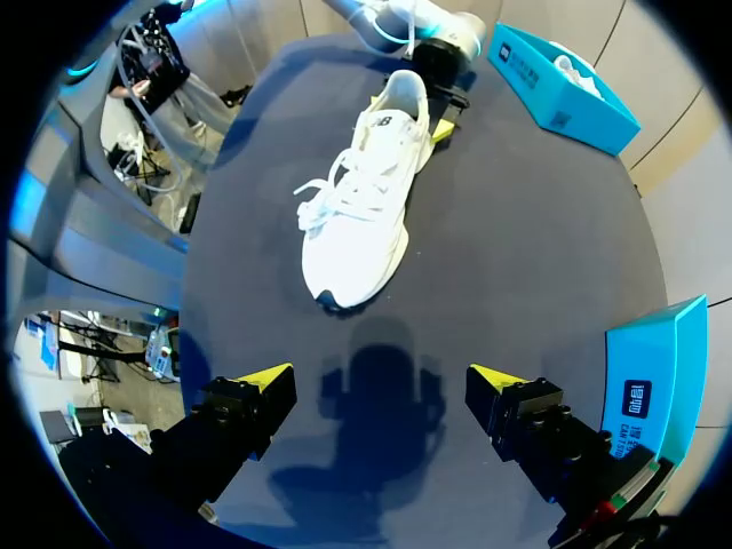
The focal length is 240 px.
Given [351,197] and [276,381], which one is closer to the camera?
[276,381]

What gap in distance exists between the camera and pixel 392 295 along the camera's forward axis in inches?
10.50

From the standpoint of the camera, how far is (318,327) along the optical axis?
0.850 feet

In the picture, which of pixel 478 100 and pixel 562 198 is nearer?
pixel 562 198

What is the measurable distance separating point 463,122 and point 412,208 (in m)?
0.22

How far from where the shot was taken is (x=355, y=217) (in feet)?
0.74

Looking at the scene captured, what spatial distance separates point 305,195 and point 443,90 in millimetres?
262

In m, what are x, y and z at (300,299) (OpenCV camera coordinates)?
(-0.095, 0.020, 0.267)

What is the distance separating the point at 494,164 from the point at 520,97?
0.936 ft

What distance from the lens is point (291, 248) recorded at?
28.2 cm

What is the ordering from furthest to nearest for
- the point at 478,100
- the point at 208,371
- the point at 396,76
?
the point at 478,100
the point at 208,371
the point at 396,76

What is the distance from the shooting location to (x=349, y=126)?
33.3 cm

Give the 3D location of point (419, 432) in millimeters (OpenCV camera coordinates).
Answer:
(41, 169, 229)

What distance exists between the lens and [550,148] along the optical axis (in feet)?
1.08

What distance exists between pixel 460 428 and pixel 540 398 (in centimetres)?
21.4

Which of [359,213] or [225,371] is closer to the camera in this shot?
[359,213]

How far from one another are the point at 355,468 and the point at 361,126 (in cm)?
39.7

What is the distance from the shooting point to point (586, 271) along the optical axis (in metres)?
0.27

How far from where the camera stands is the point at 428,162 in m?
0.31

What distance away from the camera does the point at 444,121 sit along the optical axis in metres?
0.28

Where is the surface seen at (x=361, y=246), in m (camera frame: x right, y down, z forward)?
(-0.019, -0.033, 0.227)

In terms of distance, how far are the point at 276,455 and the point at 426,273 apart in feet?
0.97

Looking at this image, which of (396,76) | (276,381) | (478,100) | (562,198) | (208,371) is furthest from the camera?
(478,100)
